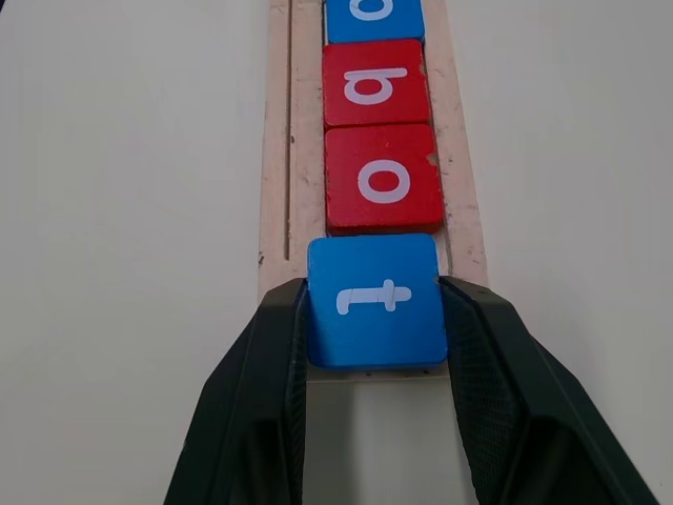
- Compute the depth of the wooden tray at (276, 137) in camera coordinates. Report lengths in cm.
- 12.5 centimetres.
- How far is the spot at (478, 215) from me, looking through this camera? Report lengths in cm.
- 11.6 centimetres.
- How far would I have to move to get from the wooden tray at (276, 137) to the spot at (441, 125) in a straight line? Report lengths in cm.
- 5.0 centimetres.
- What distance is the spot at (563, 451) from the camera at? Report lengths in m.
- 0.059 metres.
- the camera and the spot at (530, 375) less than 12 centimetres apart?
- Yes.
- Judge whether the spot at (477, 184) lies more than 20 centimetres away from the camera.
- No.
